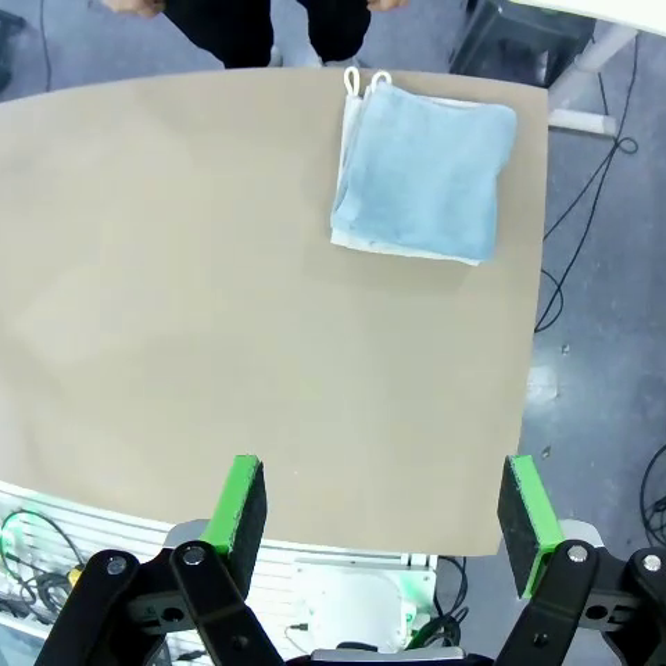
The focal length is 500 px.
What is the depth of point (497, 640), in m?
1.61
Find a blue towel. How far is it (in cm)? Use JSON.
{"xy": [423, 160], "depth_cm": 51.7}
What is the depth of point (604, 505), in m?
1.53
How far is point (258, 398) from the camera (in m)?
0.60
